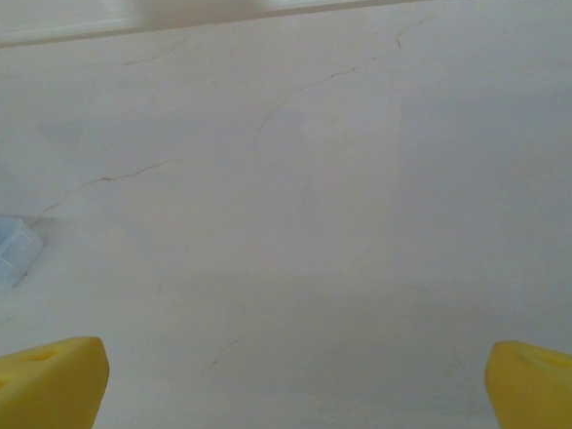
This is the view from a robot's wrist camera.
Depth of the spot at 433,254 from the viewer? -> Roughly 19cm from the viewpoint.
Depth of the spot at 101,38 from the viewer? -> Roughly 43cm from the viewpoint.
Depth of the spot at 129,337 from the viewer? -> Roughly 19cm from the viewpoint.
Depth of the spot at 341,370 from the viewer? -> Roughly 16cm from the viewpoint.
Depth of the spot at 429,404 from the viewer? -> Roughly 14cm from the viewpoint.
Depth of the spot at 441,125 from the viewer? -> Roughly 24cm from the viewpoint.
